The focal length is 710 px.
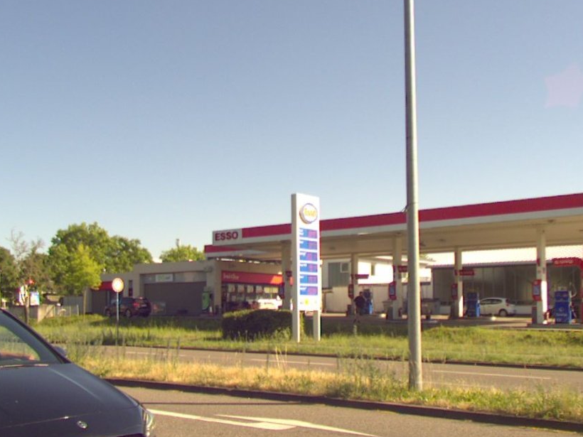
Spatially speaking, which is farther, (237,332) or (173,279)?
(173,279)

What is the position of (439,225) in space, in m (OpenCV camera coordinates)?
(7.38, 0.41, 36.80)

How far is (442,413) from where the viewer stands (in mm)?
8870

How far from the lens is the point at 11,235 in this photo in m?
44.5

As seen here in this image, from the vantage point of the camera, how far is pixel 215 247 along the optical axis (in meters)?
45.6

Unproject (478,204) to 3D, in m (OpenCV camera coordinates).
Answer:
(8.96, -0.55, 35.75)

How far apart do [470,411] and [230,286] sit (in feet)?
158

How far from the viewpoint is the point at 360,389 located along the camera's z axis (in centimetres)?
1005

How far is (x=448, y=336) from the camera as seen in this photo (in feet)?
106

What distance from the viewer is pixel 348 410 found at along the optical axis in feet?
30.8

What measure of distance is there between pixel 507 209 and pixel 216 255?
82.4 ft

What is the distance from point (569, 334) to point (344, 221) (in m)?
13.6

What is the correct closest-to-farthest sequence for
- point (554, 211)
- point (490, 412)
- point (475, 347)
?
point (490, 412) < point (475, 347) < point (554, 211)

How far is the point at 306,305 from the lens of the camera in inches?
1239

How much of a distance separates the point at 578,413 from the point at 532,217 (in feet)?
89.2

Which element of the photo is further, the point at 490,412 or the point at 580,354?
the point at 580,354

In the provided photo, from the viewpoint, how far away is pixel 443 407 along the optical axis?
29.7ft

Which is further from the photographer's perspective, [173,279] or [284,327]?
[173,279]

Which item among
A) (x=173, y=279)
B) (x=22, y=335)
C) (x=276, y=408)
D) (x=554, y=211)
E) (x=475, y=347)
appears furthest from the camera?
(x=173, y=279)

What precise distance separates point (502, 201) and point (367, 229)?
7.37 meters

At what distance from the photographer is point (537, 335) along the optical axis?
3044 cm

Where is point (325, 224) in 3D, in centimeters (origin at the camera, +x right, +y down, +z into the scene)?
(189, 35, 4075)

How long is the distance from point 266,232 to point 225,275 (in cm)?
1332
